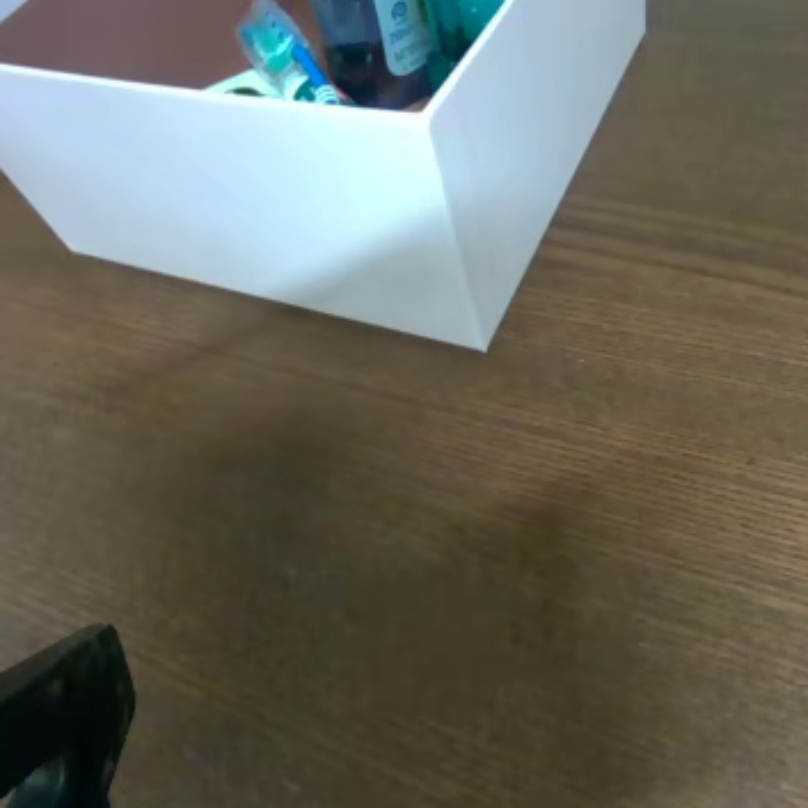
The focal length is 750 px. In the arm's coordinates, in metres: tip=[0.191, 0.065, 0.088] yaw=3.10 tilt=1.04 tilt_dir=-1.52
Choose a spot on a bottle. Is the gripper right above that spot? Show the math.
Bottle: at (371, 21)
Where the gripper would land: (546, 778)
Gap right in the picture ≈ -0.056 m
Gap up in the picture ≈ 0.260 m
Picture right, in the arm's axes = (cos(yaw), sin(yaw)) = (cos(3.10), sin(3.10)) = (-0.999, 0.042)
Picture up, in the arm's axes = (-sin(yaw), cos(yaw)) = (-0.042, -0.999)
Move = gap right × picture right + gap up × picture up = -0.056 × (-0.999, 0.042) + 0.260 × (-0.042, -0.999) = (0.045, -0.262) m
Goal = tip + move = (0.191, 0.065) + (0.045, -0.262) = (0.236, -0.197) m
Distance to move = √(0.045² + (-0.262)²) = 0.266 m
Lined up (within 0.02 m)? 0.266 ≥ 0.02, so no
